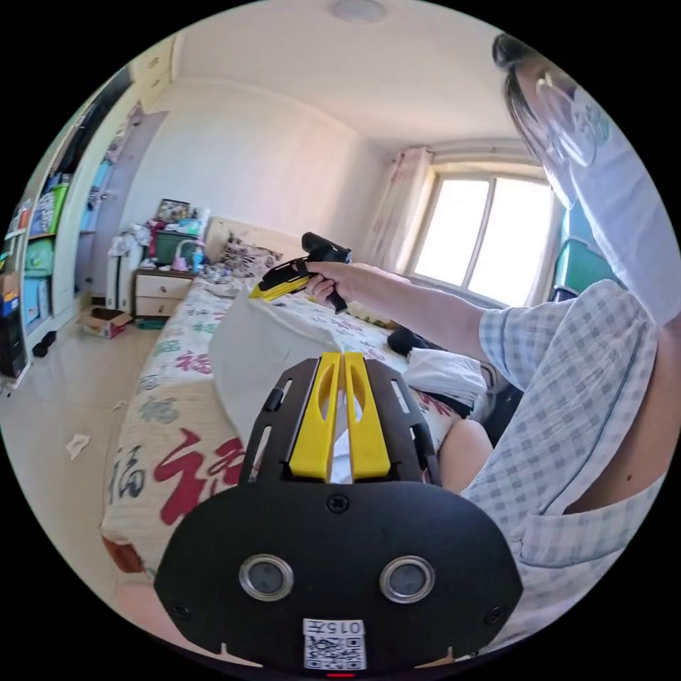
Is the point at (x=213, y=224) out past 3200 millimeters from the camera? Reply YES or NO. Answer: NO
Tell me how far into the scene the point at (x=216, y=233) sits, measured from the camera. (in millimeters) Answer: 1617
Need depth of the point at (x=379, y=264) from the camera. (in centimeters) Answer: 231.5
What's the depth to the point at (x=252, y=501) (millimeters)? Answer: 43
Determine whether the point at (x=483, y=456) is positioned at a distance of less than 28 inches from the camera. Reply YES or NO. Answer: YES
